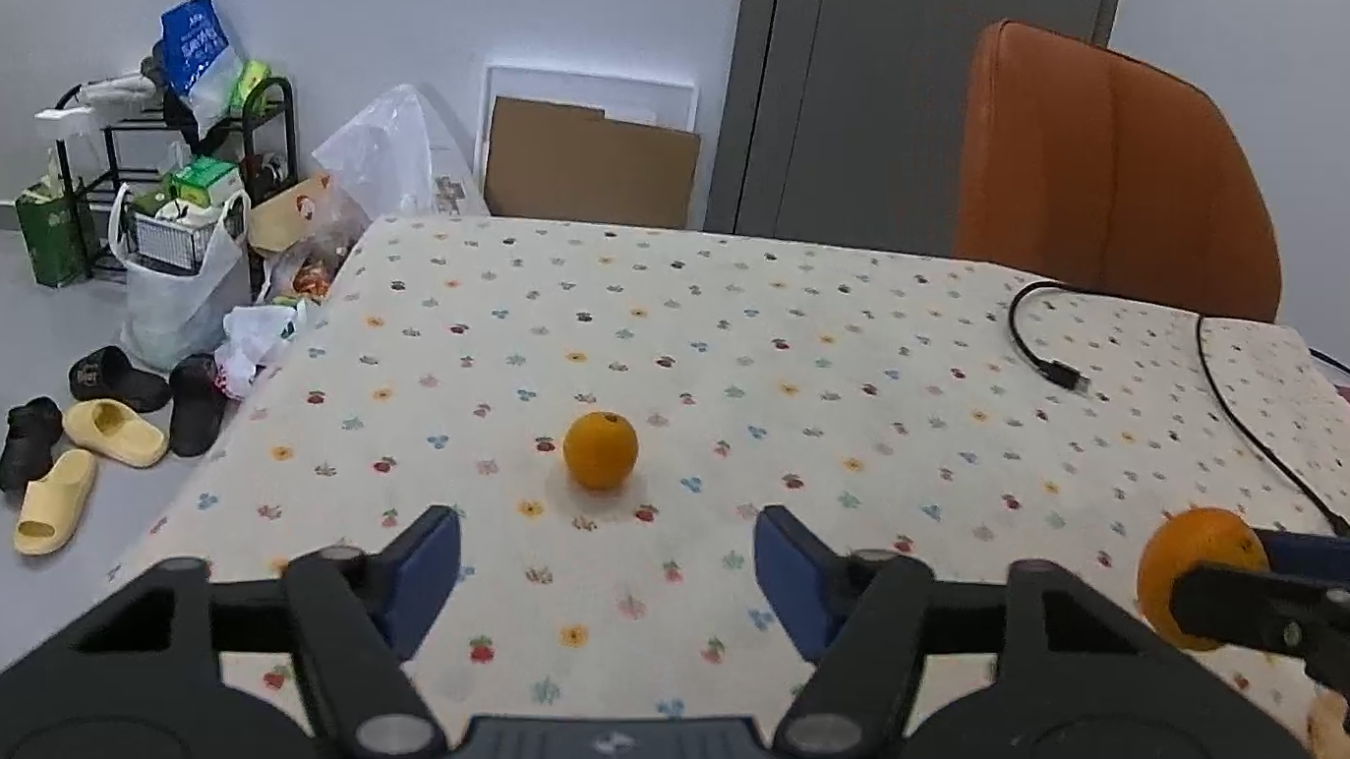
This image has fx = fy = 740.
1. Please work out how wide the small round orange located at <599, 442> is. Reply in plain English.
It measures about 2.3 centimetres.
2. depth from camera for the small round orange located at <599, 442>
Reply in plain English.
Looks like 22.7 centimetres.
